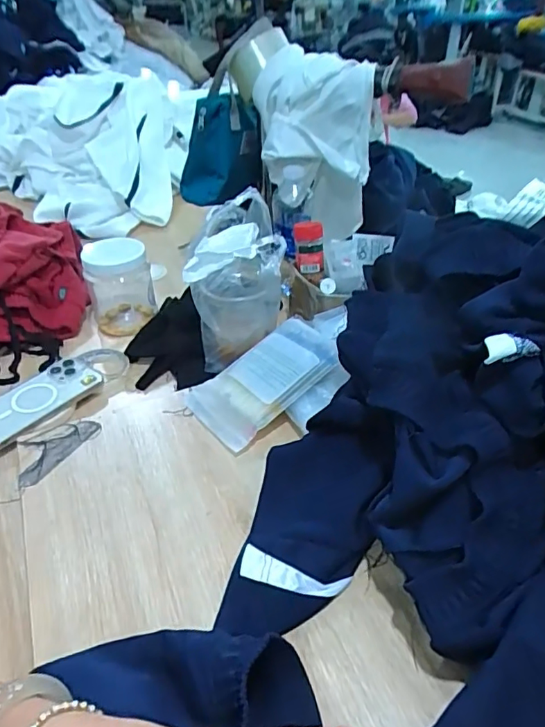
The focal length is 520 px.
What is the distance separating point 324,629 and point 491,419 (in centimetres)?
20.8

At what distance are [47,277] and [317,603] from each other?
2.030ft

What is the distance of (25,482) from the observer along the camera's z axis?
20.59 inches

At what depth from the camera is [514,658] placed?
0.322m

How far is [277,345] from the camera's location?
2.025ft

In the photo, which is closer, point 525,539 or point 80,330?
point 525,539

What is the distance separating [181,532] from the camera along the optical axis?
0.472 metres

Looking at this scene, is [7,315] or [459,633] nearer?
[459,633]

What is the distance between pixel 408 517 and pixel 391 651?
0.099m

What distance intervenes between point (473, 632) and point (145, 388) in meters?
0.494

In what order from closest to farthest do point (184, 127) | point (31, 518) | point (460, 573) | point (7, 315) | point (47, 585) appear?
point (460, 573) < point (47, 585) < point (31, 518) < point (7, 315) < point (184, 127)

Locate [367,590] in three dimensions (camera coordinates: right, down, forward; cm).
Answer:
(7.8, 18.8, 42.6)

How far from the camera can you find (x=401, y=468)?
0.395 meters

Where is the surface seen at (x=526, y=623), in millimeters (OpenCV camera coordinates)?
(160, 163, 324)

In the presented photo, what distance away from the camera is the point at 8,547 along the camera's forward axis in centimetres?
51.0

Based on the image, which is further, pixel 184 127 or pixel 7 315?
pixel 184 127

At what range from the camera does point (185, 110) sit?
47.12 inches

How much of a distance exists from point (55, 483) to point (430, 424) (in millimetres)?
368

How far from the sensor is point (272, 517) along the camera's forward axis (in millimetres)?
456

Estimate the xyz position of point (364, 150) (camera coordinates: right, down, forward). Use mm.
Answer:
(138, -319, 772)

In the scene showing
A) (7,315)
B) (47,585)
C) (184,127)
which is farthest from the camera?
(184,127)

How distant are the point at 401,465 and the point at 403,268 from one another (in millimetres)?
193

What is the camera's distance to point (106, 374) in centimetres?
70.2
